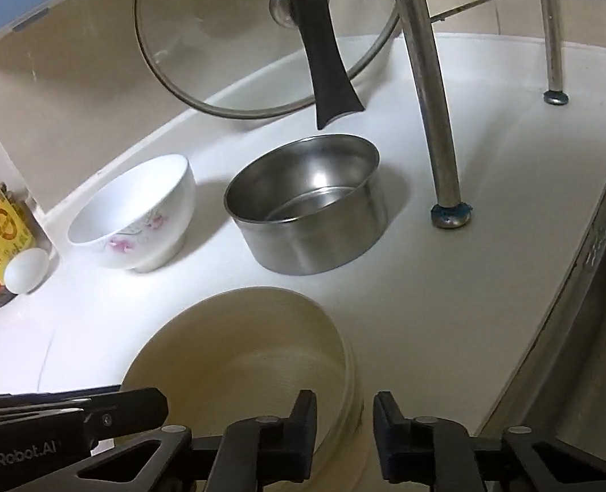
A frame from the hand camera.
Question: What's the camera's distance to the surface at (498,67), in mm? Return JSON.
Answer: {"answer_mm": 446}

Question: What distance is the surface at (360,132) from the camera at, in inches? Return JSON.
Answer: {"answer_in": 17.2}

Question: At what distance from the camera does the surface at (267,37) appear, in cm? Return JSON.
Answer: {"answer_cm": 55.9}

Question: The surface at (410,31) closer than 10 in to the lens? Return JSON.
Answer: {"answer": true}

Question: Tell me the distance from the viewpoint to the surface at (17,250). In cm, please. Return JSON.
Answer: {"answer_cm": 43.7}

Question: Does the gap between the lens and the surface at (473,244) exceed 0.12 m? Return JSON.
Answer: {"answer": true}

